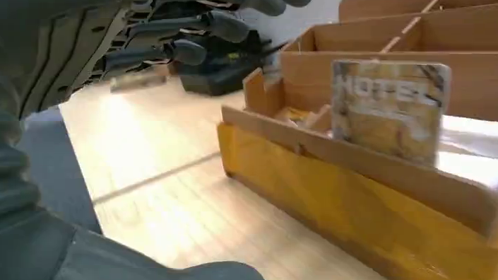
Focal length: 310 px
Prompt: To slide the gold card marked HOTEL to the horizontal centre of the photo, which way should it move, right or left?
Response: Left.

Prompt: Is the gold card marked HOTEL less or more of a hazard to an arm working on the left side of the view than to one on the right?
Response: Less.

